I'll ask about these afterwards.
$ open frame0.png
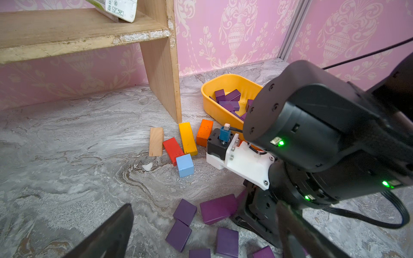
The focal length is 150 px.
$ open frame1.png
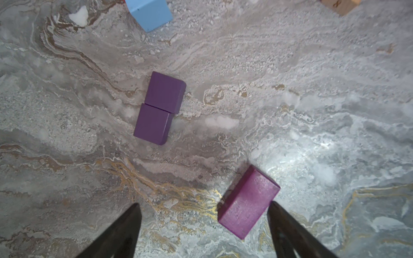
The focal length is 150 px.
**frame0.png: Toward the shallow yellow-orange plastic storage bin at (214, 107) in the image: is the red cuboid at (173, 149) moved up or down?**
Up

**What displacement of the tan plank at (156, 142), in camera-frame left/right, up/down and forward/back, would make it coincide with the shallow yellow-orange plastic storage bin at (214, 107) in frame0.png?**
138 mm right, then 80 mm up, then 36 mm forward

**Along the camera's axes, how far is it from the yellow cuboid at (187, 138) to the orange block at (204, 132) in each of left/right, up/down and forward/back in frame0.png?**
40 mm right, then 13 mm up, then 4 mm back

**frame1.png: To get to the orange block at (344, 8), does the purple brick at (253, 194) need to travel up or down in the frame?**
Up

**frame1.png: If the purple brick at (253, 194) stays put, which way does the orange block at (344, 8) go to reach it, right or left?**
Left

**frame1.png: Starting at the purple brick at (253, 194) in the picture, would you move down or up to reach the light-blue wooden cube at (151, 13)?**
Up

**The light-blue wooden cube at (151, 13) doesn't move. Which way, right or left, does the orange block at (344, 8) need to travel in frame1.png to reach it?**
Left

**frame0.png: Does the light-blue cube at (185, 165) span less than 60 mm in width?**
Yes

